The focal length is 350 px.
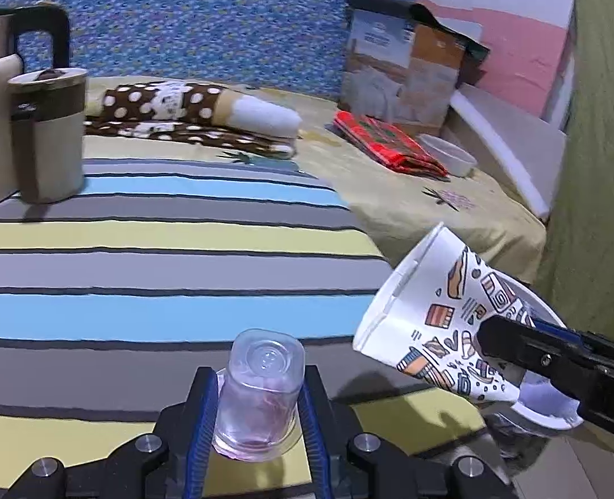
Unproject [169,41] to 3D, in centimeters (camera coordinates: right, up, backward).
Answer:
(-49.7, 82.6, -111.7)

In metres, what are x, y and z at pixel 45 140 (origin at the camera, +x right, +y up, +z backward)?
(-0.235, 0.109, -0.248)

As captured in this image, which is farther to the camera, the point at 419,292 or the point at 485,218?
the point at 485,218

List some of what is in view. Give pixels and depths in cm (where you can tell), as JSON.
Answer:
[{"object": "brown-and-cream jug", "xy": [50, 131], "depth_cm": 24.9}, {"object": "striped table", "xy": [92, 274], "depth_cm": 23.3}, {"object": "small clear plastic cup", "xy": [260, 392]}]

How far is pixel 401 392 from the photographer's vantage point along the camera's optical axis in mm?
227

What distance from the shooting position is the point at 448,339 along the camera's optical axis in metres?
0.149

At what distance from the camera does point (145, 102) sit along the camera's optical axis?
65.4cm

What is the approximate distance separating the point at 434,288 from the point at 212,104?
68.4cm

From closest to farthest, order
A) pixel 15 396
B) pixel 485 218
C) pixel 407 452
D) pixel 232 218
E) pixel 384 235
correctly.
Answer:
pixel 15 396 → pixel 407 452 → pixel 232 218 → pixel 384 235 → pixel 485 218

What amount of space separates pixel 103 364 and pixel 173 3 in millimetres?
1379

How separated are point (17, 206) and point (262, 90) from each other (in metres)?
1.239

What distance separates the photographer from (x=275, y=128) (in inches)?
28.89

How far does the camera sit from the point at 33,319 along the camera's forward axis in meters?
0.181

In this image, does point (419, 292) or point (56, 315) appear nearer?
point (419, 292)

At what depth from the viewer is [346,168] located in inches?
31.84

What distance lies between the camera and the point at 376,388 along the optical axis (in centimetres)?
22.5

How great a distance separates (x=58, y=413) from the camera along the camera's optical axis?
139 millimetres

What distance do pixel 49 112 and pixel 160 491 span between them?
0.325m
